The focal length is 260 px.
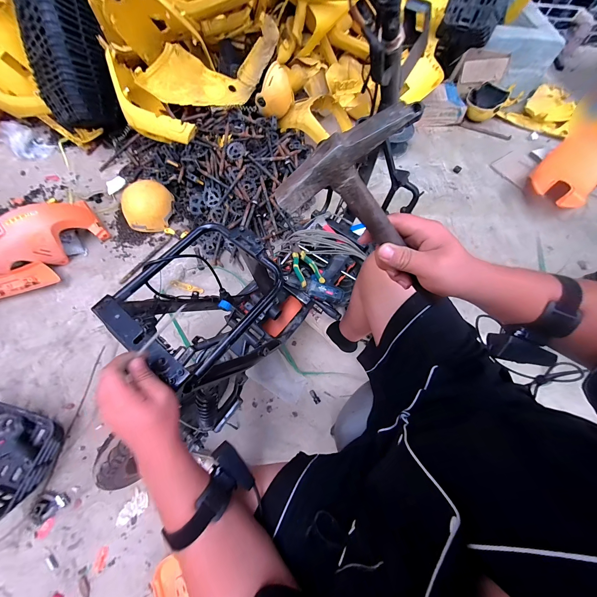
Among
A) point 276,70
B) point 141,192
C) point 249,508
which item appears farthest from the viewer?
point 276,70

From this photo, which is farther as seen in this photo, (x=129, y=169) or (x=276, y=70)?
(x=129, y=169)

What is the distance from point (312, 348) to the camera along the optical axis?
3.565ft

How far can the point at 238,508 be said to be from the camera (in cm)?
35.6

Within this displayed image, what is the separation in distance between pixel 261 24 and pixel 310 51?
0.466 metres

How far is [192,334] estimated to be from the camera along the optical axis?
107.8 centimetres

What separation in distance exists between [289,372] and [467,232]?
4.123ft

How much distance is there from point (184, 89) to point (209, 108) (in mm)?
154

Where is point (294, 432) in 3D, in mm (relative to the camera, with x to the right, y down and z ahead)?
(-16, 482, 939)

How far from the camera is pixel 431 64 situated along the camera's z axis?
1722 millimetres

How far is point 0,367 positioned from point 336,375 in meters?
1.287

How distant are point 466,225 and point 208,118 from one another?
1.544 meters

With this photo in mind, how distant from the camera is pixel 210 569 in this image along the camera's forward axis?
303 mm

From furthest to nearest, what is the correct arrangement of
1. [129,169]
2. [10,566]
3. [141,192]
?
1. [129,169]
2. [141,192]
3. [10,566]

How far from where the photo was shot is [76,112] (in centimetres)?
131.9

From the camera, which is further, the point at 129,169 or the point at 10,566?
the point at 129,169

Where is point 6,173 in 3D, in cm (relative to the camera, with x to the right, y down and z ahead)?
(-160.3, -68.7, 143.5)

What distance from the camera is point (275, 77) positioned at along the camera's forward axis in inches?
52.11

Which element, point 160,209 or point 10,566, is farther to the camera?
point 160,209

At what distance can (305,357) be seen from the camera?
1061 mm

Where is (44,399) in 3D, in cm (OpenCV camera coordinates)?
(-92.4, 36.6, 95.1)

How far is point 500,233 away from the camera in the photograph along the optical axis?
1.525 meters

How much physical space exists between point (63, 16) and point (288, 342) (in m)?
1.803
